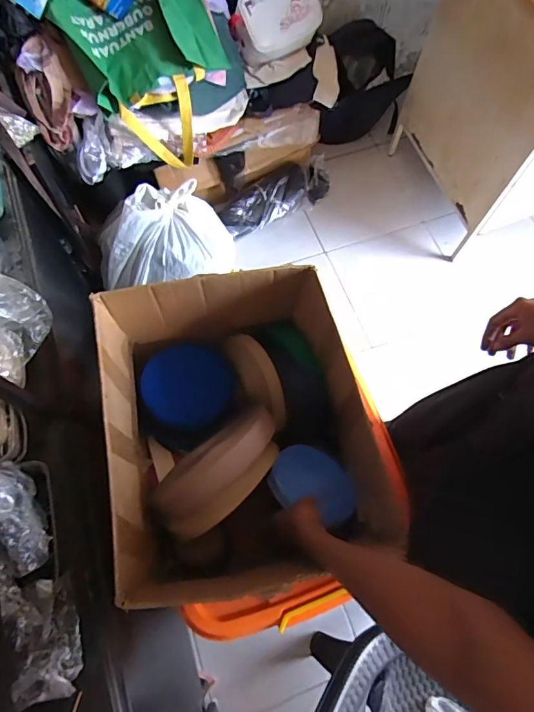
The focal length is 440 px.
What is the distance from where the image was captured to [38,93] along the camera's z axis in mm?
1016

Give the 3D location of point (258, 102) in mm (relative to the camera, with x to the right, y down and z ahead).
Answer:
(-27, -773, 1354)

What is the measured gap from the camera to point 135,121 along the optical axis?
112.1 centimetres

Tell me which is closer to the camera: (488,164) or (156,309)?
(156,309)

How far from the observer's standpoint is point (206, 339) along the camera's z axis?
0.873m

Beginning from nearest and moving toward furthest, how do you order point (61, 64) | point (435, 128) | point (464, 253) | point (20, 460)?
point (20, 460) → point (61, 64) → point (435, 128) → point (464, 253)

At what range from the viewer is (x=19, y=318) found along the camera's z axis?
0.654 metres

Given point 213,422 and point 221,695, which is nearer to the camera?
point 213,422

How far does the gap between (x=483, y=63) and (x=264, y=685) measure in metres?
1.687

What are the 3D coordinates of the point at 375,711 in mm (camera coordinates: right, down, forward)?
(209, 688, 860)

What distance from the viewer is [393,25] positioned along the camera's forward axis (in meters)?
1.533

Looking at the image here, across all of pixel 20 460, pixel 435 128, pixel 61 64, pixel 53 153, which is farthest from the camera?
pixel 435 128

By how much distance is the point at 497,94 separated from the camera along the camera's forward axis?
1172mm

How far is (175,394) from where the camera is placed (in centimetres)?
82.3

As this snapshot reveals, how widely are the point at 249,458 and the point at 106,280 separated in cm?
90.8

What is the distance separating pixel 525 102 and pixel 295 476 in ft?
3.650

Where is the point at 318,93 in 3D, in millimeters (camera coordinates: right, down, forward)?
(158, -810, 1367)

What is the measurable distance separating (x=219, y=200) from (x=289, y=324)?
901 mm

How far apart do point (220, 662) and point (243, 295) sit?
38.43 inches

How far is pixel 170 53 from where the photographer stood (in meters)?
1.048

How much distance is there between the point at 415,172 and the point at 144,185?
106.3cm

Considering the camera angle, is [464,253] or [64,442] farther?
[464,253]

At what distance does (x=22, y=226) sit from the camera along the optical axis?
0.848m
